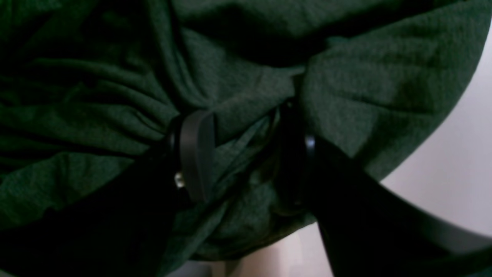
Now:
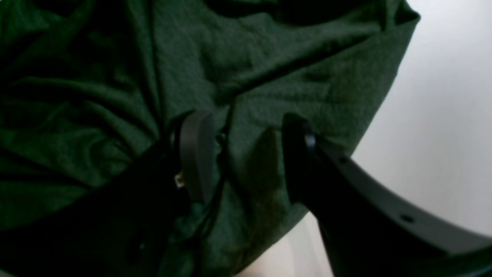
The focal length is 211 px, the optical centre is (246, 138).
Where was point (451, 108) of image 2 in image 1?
out of view
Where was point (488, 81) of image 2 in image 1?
out of view
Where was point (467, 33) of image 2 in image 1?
out of view
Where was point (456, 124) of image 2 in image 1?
out of view
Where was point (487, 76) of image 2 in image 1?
out of view
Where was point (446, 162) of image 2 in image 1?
out of view
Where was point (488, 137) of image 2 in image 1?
out of view
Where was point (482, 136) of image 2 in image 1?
out of view
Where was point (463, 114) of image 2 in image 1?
out of view
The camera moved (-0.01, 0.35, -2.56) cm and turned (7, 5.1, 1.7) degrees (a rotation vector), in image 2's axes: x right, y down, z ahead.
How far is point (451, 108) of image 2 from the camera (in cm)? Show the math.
Same point in image 1: out of view, so can't triangulate
Estimated depth ≈ 13.8 cm
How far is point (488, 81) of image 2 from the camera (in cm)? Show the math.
Same point in image 1: out of view, so can't triangulate
Estimated depth ≈ 13.4 cm
